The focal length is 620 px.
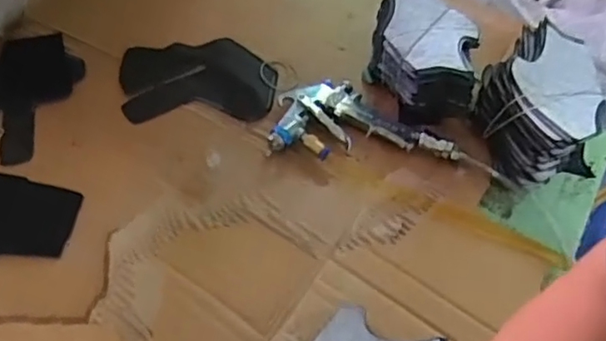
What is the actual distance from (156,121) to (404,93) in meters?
0.29

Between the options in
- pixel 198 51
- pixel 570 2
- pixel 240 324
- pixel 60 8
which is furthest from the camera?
pixel 570 2

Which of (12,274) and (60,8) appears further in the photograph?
(60,8)

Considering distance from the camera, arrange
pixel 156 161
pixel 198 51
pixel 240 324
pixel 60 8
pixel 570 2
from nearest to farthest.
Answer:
1. pixel 240 324
2. pixel 156 161
3. pixel 198 51
4. pixel 60 8
5. pixel 570 2

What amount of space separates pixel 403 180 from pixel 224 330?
10.29 inches

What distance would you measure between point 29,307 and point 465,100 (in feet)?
1.68

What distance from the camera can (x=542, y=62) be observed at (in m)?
0.69

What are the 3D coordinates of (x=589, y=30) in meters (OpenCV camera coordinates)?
(0.400, -0.201, 0.928)

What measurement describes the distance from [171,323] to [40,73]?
374mm

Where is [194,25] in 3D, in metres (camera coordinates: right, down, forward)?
(-0.164, -0.219, 0.908)

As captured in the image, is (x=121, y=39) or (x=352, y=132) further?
(x=121, y=39)

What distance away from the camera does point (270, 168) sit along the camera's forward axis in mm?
683

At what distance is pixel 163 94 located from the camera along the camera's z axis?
730 mm

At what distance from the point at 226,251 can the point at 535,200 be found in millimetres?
345

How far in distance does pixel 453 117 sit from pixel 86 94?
0.44 metres

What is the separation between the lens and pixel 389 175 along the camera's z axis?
27.85 inches

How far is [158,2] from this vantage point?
35.25 inches

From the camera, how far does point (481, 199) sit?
70.6 centimetres

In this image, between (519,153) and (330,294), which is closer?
(330,294)

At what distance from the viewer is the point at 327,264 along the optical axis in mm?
624

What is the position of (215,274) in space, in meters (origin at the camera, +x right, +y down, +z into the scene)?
(-0.086, 0.100, 0.600)

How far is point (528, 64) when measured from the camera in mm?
682

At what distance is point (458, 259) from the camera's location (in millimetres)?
653
